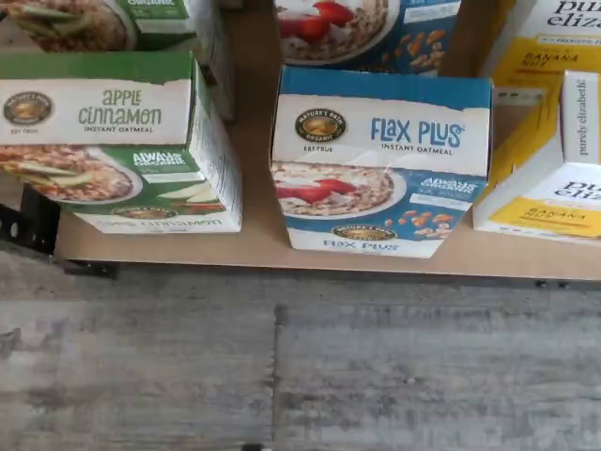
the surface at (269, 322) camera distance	0.583 m
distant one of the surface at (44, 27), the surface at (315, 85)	the surface at (44, 27)
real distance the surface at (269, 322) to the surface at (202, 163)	0.263 m
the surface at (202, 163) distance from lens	0.360 m
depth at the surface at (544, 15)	0.388 m
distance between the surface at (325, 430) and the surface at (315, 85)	0.360 m
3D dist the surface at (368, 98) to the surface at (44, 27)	0.242 m
